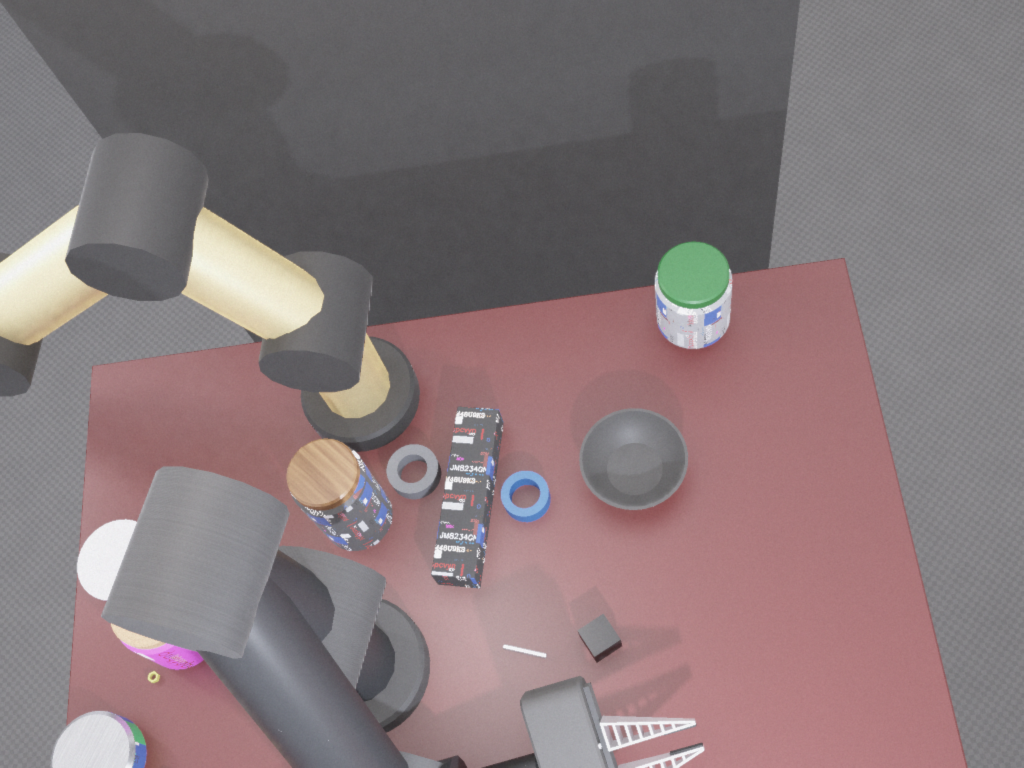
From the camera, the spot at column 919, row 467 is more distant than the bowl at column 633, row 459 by 0.82 metres.
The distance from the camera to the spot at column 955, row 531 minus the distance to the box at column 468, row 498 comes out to 0.80 metres.
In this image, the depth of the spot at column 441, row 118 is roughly 1.53 metres.
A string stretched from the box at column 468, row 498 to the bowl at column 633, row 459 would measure 0.18 metres.
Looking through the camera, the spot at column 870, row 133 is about 2.33 metres away.
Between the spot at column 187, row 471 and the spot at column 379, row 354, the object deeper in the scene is the spot at column 379, row 354.
